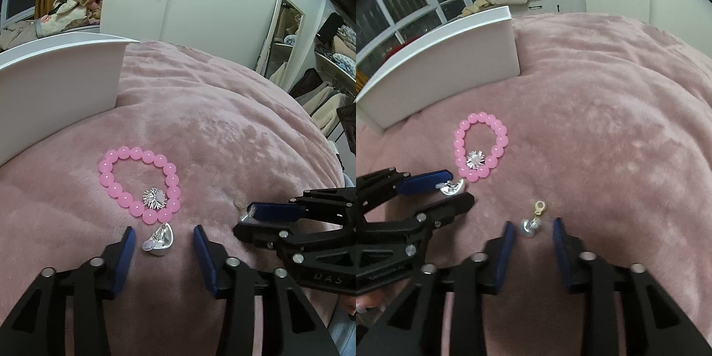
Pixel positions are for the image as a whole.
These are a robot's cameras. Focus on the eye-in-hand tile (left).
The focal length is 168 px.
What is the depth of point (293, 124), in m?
0.25
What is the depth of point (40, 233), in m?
0.09
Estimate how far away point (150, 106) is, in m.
0.19
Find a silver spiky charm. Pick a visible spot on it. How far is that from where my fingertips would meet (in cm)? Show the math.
Where the fingertips would meet: pixel (161, 232), depth ≈ 13.1 cm
Silver spiky charm: pixel (153, 199), depth ≈ 13.6 cm
Ahead = object depth - fingertip depth = 13.6 - 13.1 = 0.5 cm
Right of the fingertips ≈ -0.6 cm
Down from the fingertips ≈ -2.6 cm
Straight-line distance = sqrt(ahead^2 + right^2 + down^2) = sqrt(0.5^2 + (-0.6)^2 + (-2.6)^2) = 2.7 cm
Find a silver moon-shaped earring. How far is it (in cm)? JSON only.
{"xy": [159, 242], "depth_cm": 11.5}
